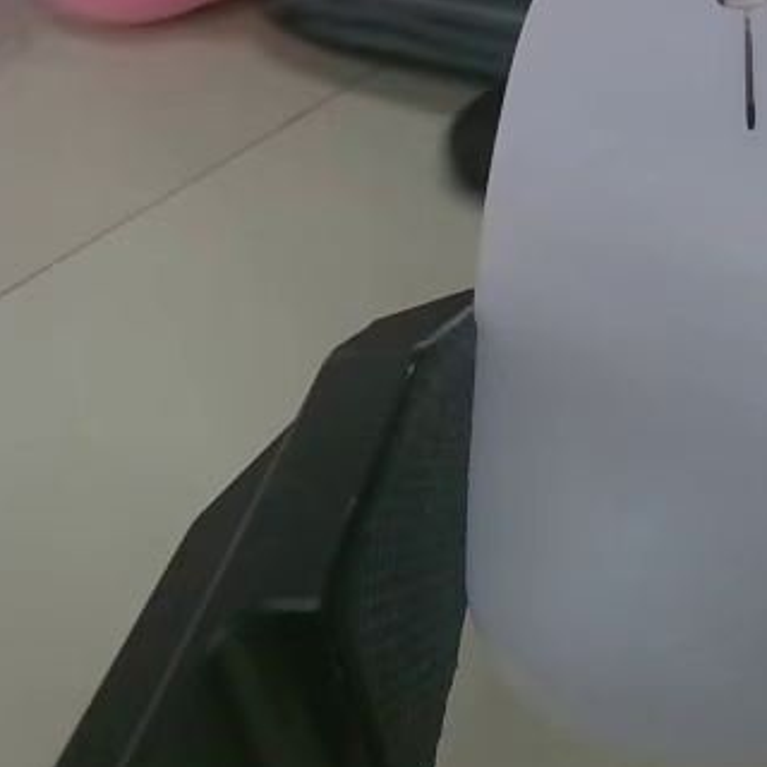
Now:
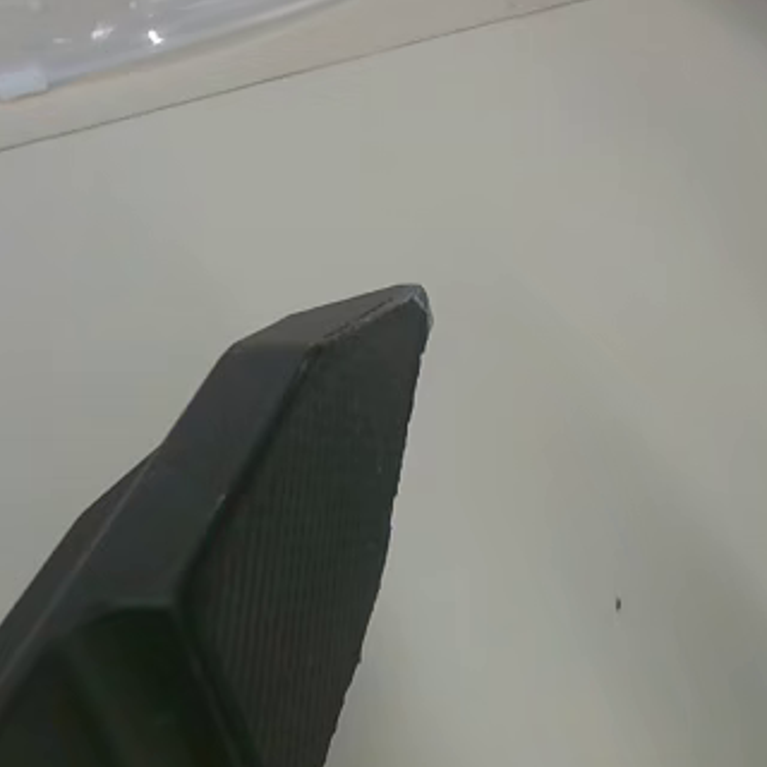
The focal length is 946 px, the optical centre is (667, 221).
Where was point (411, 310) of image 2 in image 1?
on the gripper
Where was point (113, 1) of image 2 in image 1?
out of view
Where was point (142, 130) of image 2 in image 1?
out of view
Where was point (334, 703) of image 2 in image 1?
on the gripper
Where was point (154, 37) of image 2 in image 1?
out of view
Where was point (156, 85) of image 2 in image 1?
out of view
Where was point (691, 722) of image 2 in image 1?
out of view
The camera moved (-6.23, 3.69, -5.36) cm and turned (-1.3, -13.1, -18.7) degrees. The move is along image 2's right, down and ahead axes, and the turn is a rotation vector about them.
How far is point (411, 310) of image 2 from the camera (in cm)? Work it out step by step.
In image 1: it moves with the camera, so can't triangulate
Estimated depth ~ 9.5 cm
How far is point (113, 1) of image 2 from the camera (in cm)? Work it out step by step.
In image 1: out of view, so can't triangulate
Estimated depth ~ 26.9 cm
